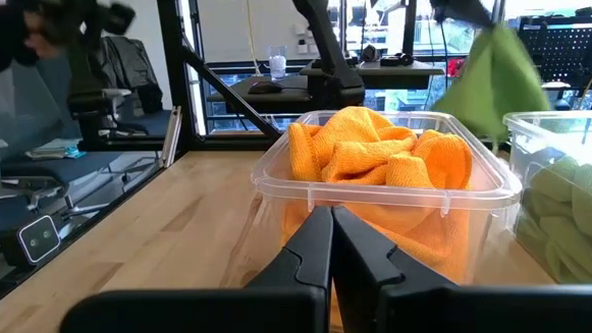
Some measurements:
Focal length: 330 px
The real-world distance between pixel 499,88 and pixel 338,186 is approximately 41.3 cm.
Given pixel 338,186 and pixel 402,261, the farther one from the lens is pixel 338,186.
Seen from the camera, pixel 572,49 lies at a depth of 214.6 cm.
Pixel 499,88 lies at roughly 49.4 cm from the camera.
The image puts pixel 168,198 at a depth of 56.3 cm.
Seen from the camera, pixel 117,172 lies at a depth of 265.3 cm.
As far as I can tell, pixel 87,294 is 34.8 cm from the camera.
